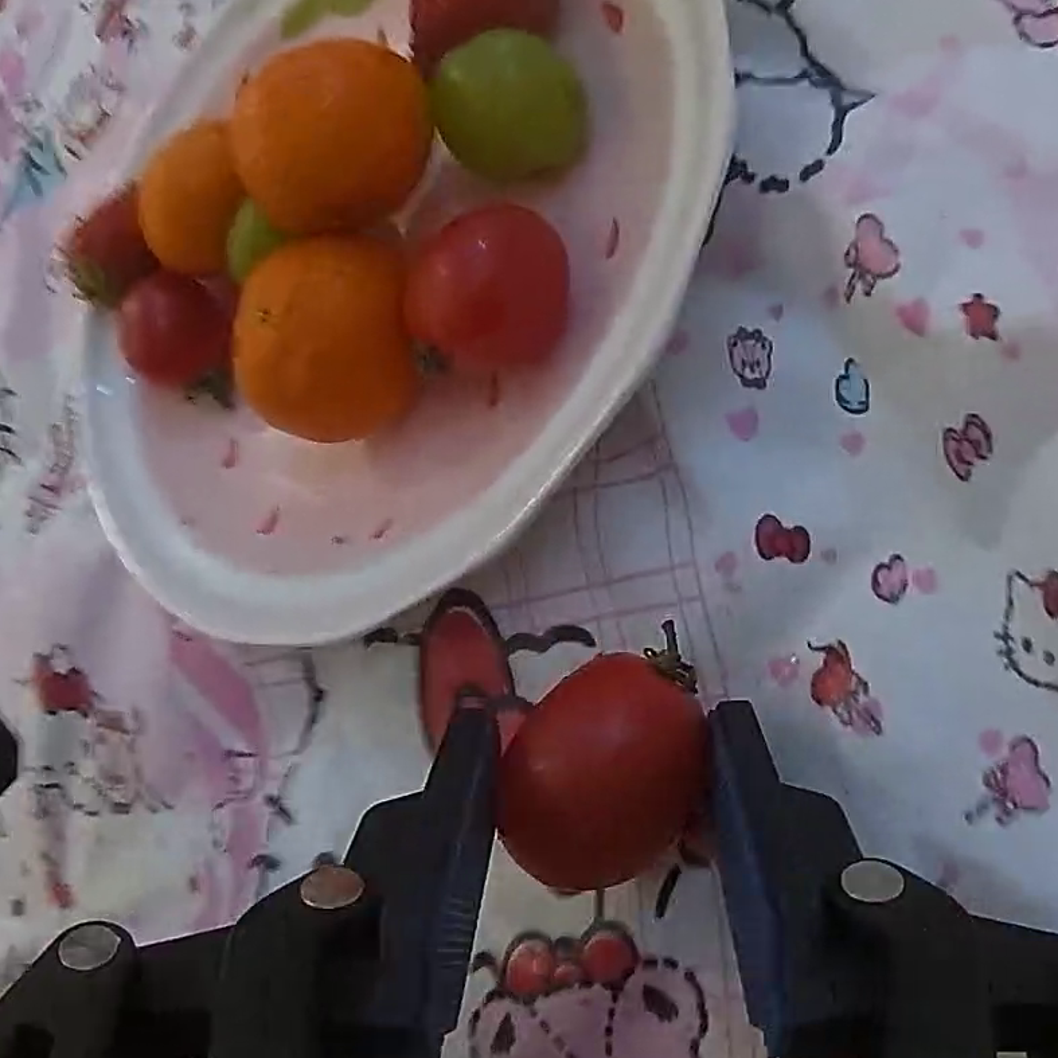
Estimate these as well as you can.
<question>The white oval plate at (688, 69) lands on which side, left or right, if the image is flipped top-to-bottom?</question>
<answer>right</answer>
<question>If the hand sits mid-frame, which side of it, left or right, has more room to spare because of the white oval plate at (688, 69)?</question>
<answer>left</answer>
